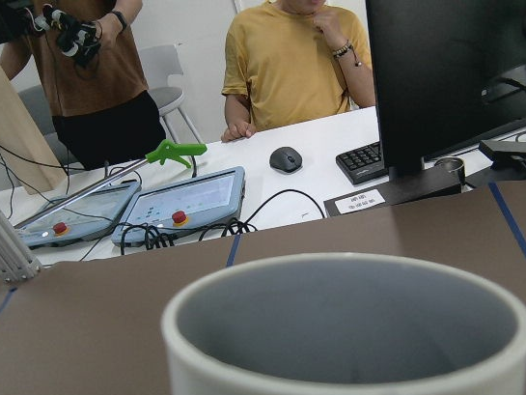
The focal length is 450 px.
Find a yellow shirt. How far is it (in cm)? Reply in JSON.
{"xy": [282, 65], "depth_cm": 149.8}
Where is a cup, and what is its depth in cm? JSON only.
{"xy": [327, 357], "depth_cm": 12.4}
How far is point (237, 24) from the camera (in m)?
1.560
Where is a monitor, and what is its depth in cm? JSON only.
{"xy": [447, 57], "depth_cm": 64.9}
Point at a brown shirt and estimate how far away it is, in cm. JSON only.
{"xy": [113, 79], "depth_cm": 164.4}
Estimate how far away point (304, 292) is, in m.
0.118
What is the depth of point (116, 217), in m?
1.085
